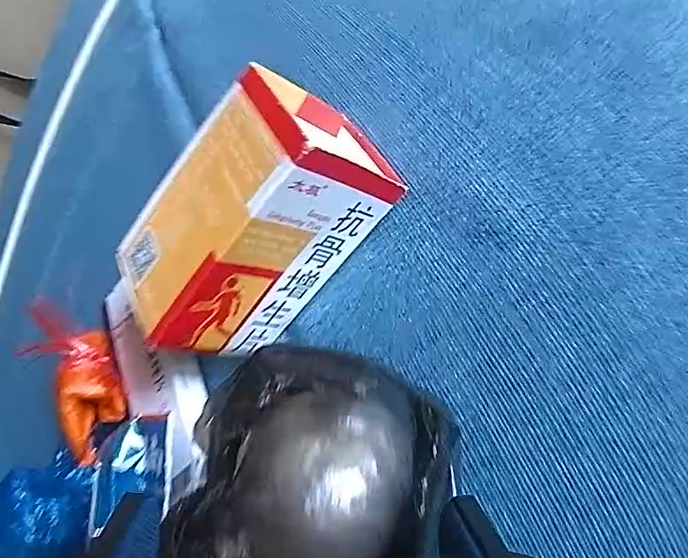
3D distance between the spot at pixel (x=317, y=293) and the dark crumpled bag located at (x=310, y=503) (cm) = 8.5
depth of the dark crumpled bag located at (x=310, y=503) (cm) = 10.9
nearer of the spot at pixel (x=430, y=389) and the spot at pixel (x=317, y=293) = spot at pixel (x=430, y=389)
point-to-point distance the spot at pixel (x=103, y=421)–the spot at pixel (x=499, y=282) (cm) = 16.4
